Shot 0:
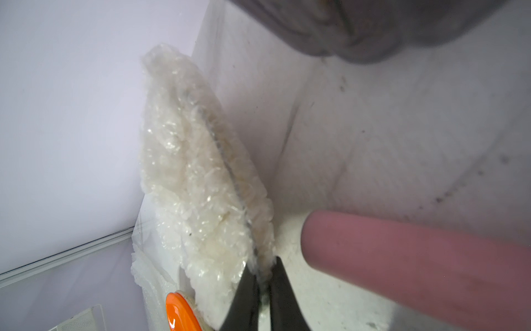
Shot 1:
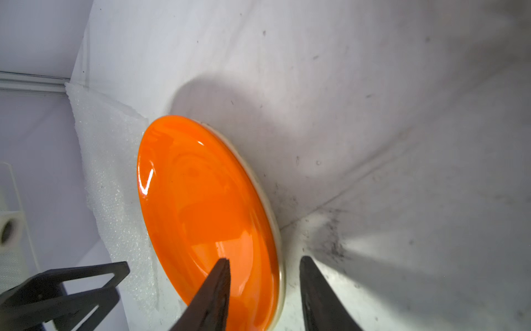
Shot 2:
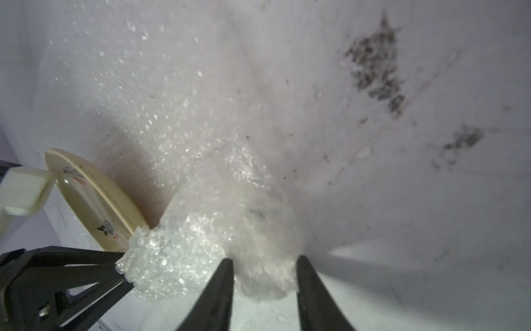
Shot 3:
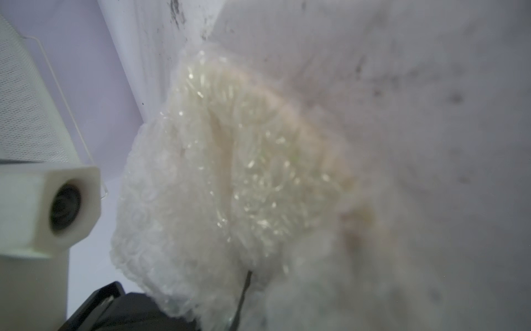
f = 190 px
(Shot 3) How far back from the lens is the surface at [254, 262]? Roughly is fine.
approximately 9 centimetres
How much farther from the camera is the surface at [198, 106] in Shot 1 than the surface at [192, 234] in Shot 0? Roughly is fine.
2 centimetres
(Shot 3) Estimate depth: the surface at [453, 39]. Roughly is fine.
approximately 3 centimetres
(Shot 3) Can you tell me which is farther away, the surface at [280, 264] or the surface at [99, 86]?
the surface at [99, 86]
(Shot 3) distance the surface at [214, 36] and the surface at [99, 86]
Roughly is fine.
approximately 52 centimetres
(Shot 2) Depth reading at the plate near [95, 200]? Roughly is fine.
approximately 18 centimetres
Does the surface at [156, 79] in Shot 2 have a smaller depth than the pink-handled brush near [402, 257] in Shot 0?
no
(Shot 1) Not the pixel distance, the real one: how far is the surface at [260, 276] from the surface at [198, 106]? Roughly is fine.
approximately 12 centimetres
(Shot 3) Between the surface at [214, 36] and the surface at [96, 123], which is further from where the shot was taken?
the surface at [96, 123]
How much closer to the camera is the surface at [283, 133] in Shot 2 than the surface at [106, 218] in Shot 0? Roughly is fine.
42 centimetres
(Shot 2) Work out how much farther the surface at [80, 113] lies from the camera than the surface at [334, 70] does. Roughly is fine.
approximately 13 centimetres
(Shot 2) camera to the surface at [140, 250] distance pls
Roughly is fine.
approximately 13 centimetres
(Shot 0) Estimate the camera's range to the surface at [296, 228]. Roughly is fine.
approximately 12 centimetres
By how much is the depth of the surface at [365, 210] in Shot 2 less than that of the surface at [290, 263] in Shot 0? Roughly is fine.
5 centimetres
